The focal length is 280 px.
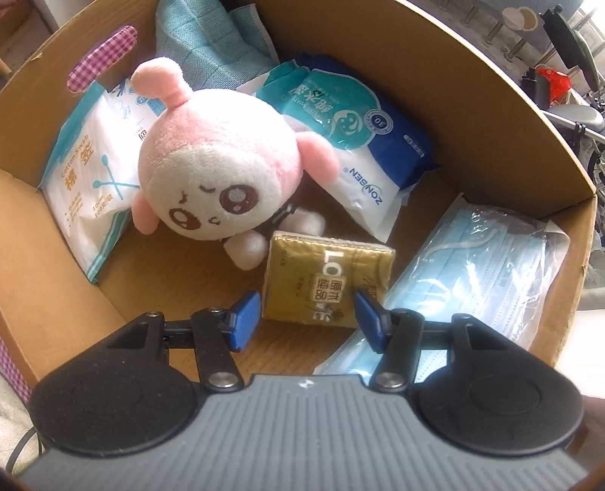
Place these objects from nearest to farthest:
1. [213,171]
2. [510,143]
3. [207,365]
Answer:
[207,365] → [213,171] → [510,143]

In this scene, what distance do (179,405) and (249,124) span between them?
4.88 inches

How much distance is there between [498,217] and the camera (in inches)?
7.49

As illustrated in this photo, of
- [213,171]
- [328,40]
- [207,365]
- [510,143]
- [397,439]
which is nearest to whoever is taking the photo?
[397,439]

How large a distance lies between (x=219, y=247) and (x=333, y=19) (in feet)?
0.64

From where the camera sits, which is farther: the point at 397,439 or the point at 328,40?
the point at 328,40

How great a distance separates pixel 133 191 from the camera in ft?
0.57

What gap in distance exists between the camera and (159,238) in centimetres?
19.8

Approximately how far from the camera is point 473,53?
0.410 ft

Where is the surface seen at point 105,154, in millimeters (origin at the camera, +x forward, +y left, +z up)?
(174, 157, 63)

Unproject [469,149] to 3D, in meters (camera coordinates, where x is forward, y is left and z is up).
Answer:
(0.191, -0.130, 0.068)

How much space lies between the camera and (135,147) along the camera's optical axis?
0.18 meters

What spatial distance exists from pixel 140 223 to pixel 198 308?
75 millimetres

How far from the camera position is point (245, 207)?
5.71 inches

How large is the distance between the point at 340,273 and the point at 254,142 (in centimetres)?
8.9

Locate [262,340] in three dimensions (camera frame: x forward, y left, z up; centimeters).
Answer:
(19.6, 3.2, -7.8)

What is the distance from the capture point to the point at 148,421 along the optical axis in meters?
0.04

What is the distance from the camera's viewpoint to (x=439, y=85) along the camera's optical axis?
0.17m

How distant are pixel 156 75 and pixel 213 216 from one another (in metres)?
0.08

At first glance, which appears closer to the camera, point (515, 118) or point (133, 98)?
point (515, 118)

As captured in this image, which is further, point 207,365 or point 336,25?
point 336,25

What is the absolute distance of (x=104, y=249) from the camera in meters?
0.17

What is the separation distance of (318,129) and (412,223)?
10.7 cm
